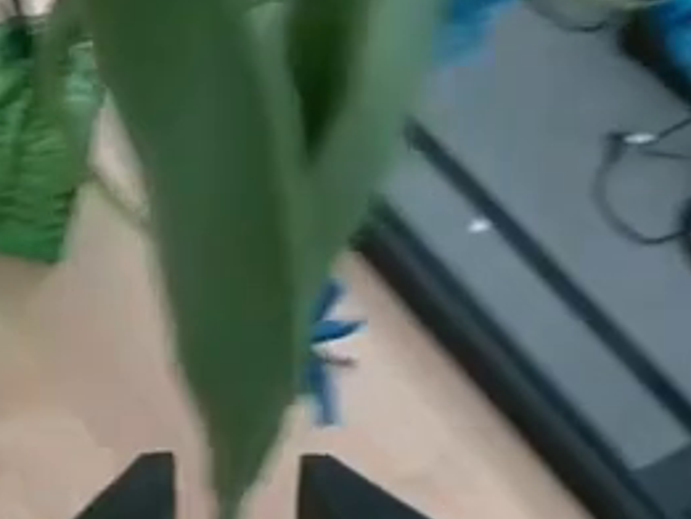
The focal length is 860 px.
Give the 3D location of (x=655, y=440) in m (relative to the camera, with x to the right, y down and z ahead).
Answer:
(0.537, 0.328, 1.650)

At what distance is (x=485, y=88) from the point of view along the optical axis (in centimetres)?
205.5

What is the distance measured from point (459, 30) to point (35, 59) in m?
0.151

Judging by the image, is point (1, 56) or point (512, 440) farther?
point (512, 440)

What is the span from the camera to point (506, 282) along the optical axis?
67.88 inches

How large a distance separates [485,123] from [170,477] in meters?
1.936

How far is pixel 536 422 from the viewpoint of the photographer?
0.388 m

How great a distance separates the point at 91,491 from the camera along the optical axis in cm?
29.1

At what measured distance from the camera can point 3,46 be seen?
0.288m

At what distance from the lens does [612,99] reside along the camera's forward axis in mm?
2227

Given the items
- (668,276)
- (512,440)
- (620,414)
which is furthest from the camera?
(668,276)

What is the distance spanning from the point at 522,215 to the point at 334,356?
1.528 metres

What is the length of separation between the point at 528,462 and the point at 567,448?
0.017m

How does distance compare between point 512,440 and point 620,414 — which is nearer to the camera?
point 512,440

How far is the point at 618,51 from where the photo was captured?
235.7 centimetres

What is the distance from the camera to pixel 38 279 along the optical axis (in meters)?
0.329

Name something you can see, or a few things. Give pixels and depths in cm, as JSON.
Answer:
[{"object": "green vase", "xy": [17, 136], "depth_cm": 28.0}]

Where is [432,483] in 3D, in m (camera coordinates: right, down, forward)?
(0.034, 0.092, 0.359)
